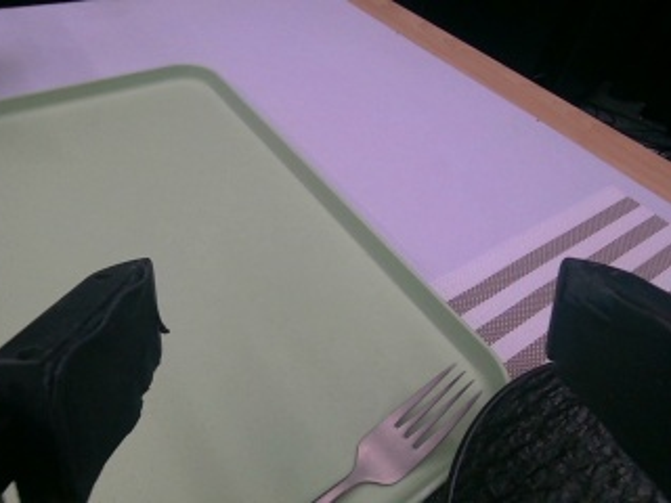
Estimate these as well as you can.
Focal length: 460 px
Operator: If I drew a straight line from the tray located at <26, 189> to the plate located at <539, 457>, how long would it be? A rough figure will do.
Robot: Approx. 33 centimeters.
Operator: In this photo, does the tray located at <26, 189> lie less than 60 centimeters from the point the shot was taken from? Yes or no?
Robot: Yes.
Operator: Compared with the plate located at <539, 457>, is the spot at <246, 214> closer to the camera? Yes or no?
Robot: No.
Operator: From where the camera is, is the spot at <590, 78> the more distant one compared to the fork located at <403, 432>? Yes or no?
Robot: Yes.
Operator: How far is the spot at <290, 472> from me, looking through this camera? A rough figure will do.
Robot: Approx. 19 centimeters.
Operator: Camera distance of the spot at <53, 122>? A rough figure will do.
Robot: Approx. 34 centimeters.
